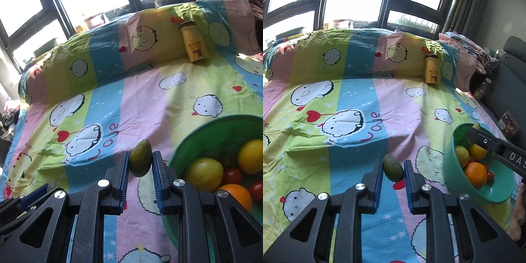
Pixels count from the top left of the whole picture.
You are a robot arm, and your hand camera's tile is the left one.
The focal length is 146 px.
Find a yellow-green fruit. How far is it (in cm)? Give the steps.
Position in the image: (140, 161)
Edge pixels: (129, 158), (152, 158)
Apparent size = 152 - 129 = 23 px
Actual size ≈ 1.8 cm
Distance = focal length · actual size / apparent size = 146 · 1.8 / 23 = 11.4 cm
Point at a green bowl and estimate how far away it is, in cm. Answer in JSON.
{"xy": [219, 127], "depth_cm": 19.1}
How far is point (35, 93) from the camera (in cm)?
54.7
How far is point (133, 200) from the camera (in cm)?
20.1
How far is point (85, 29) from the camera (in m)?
1.05
